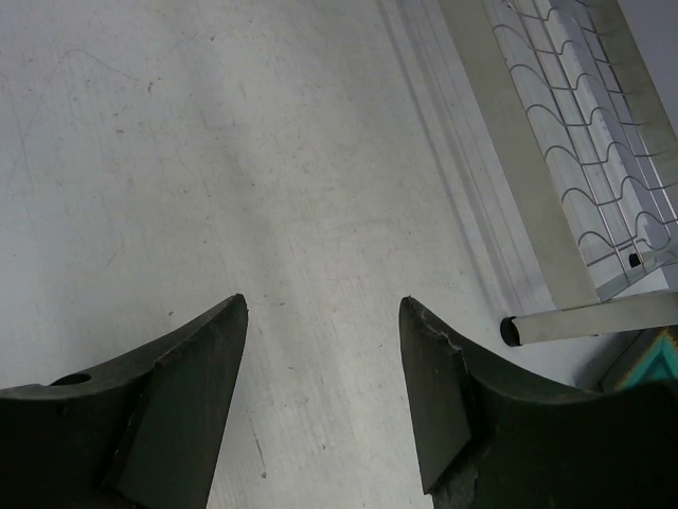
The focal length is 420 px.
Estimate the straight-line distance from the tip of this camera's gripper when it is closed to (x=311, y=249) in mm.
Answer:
102

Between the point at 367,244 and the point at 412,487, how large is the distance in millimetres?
149

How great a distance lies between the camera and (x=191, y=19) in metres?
0.247

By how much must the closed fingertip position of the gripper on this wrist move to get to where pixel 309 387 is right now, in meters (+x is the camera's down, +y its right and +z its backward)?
(0.052, -0.010, -0.075)

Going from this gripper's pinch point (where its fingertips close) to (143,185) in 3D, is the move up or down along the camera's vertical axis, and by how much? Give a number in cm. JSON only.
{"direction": "up", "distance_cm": 5.5}

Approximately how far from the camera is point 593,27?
468mm

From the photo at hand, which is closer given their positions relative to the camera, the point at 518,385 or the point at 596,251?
the point at 518,385

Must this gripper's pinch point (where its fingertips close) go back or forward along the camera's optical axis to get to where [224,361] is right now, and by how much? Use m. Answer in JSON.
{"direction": "back", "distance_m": 0.028}

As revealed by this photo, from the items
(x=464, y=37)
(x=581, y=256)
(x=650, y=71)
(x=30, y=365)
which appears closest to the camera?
(x=30, y=365)

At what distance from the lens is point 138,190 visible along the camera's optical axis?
204 millimetres

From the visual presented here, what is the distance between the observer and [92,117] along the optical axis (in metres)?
0.202

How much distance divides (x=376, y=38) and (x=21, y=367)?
32.3 centimetres

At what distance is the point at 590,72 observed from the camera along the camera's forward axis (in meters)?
0.425

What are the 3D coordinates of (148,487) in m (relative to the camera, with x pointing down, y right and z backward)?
(0.042, -0.036, -0.076)

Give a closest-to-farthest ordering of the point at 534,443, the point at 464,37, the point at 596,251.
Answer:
the point at 534,443, the point at 464,37, the point at 596,251

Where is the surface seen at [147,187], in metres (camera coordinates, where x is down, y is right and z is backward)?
(-0.037, -0.096, -0.207)

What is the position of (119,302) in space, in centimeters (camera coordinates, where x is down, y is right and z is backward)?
(1.9, -10.0, -18.6)

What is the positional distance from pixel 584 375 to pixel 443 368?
346 millimetres

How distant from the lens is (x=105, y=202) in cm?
19.5

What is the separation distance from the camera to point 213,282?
8.35 inches

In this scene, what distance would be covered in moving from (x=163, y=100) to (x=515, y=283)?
29.1 centimetres

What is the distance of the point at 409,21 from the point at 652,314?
0.985 ft

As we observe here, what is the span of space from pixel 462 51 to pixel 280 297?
22.3cm

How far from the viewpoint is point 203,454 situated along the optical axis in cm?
10.5

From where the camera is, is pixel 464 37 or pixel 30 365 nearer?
pixel 30 365

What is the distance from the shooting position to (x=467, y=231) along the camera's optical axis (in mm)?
330

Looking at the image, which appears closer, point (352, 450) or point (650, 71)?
point (352, 450)
